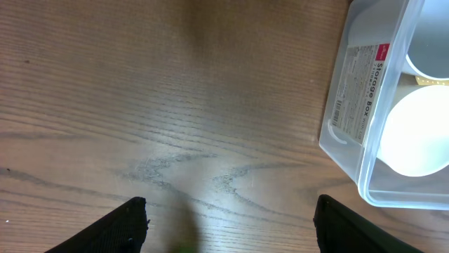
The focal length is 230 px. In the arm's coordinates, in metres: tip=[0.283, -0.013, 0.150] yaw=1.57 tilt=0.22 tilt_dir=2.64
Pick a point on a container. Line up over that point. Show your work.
Container: pixel (355, 105)
Going straight down, the gripper lands at: (209, 118)
Gap right in the picture ≈ 0.125 m
Gap up in the picture ≈ 0.024 m
Picture right, in the arm's axes = (cos(yaw), sin(yaw)) = (cos(1.57), sin(1.57)) = (0.001, 1.000)
Picture up, in the arm's axes = (-sin(yaw), cos(yaw)) = (-1.000, 0.001)
Move = gap right × picture right + gap up × picture up = 0.125 × (0.001, 1.000) + 0.024 × (-1.000, 0.001) = (-0.024, 0.125) m
Target = tip + move = (0.283, -0.013) + (-0.024, 0.125) = (0.259, 0.112) m
Length of the move = √((-0.024)² + 0.125²) = 0.127 m
Lined up already (within 0.02 m)? 0.127 ≥ 0.02, so no
